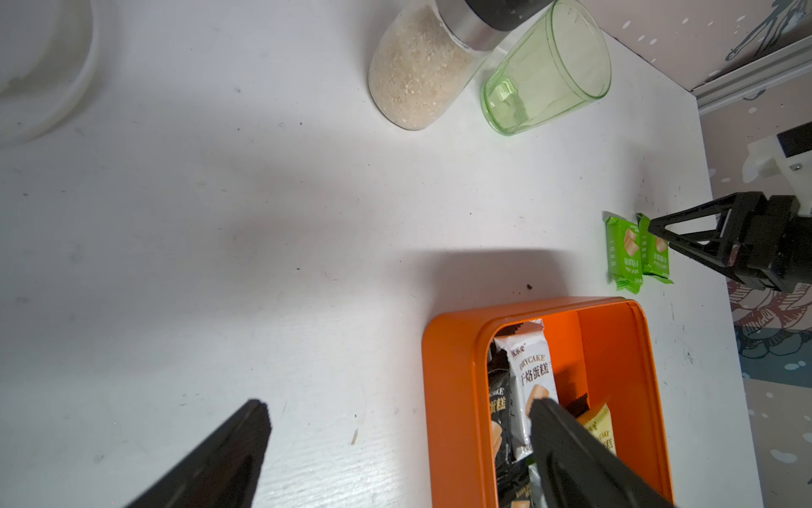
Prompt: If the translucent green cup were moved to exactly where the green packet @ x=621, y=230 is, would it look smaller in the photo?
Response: Yes.

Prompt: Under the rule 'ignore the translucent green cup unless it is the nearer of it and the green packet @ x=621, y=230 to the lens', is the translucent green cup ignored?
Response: No.

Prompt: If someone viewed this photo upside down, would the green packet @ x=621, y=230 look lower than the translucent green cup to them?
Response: No.

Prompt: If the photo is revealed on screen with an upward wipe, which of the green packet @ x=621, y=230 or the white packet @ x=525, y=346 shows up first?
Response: The white packet.

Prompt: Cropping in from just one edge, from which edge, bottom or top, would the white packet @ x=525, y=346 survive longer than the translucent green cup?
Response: Top.

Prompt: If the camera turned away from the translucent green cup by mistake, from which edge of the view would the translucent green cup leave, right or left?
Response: Right.

